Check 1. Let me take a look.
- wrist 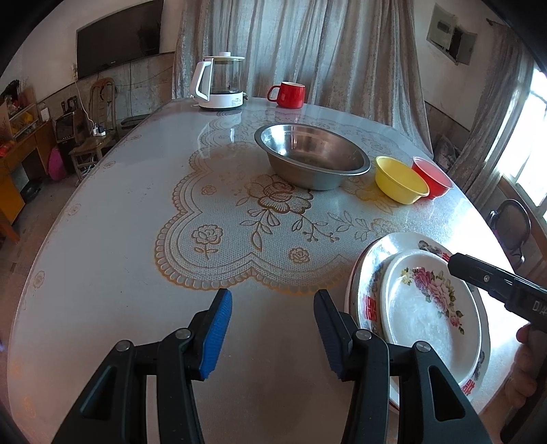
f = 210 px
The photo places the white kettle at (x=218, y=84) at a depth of 17.6 inches.
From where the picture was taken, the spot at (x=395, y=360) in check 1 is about 2.5 inches away.
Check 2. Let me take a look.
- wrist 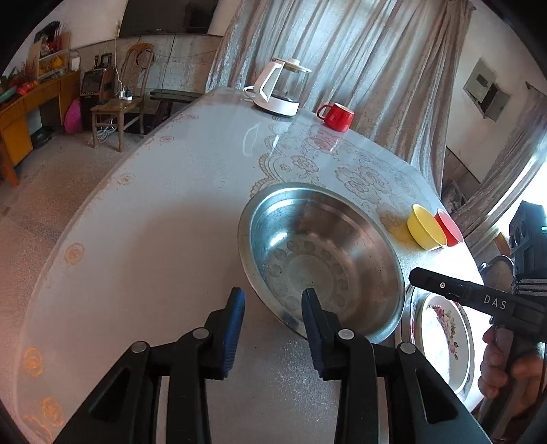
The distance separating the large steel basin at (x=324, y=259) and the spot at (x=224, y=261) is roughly 3.9 inches.
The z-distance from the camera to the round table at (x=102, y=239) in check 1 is 7.3 inches.
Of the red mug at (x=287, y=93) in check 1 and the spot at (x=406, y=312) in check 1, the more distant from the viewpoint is the red mug at (x=287, y=93) in check 1.
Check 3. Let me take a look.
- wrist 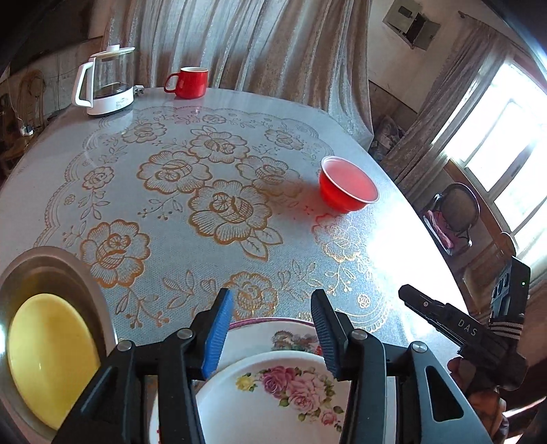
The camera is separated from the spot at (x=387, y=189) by 18.6 inches.
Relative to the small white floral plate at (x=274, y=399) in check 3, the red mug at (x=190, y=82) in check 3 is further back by 10.7 inches.
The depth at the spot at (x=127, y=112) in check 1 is 55.1 inches.
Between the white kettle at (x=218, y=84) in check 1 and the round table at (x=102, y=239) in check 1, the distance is 19.8 inches.
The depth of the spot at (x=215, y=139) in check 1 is 14.3 inches.
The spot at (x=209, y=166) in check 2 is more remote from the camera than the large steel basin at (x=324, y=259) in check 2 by 3.1 inches.
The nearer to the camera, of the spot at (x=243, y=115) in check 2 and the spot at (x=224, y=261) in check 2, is the spot at (x=224, y=261) in check 2.
